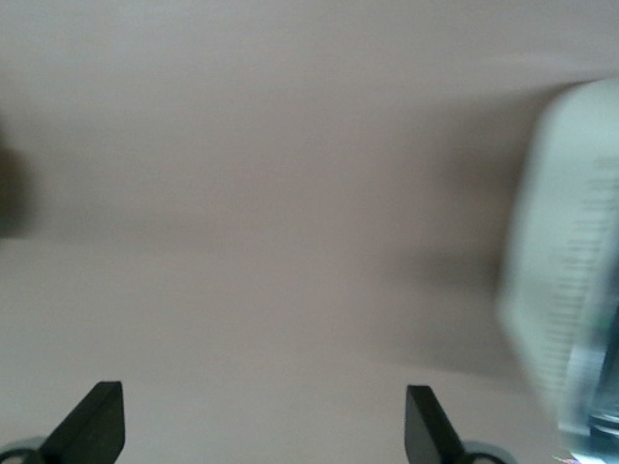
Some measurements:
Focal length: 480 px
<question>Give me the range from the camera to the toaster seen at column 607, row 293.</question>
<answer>27.5 centimetres</answer>
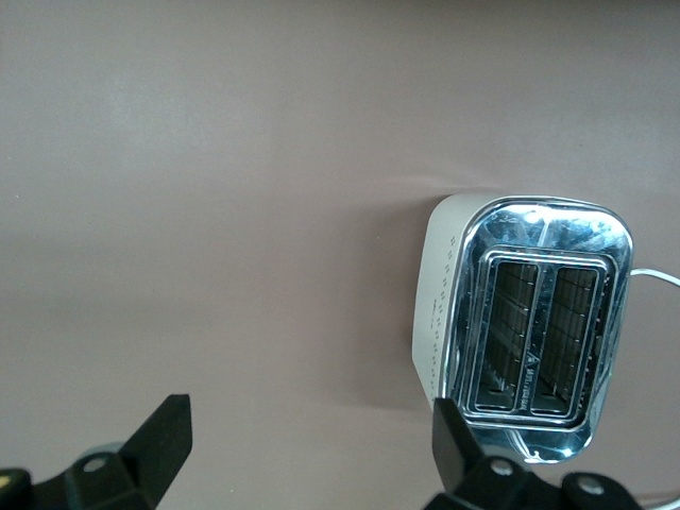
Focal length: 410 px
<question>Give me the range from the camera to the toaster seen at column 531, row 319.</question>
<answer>36.0 centimetres</answer>
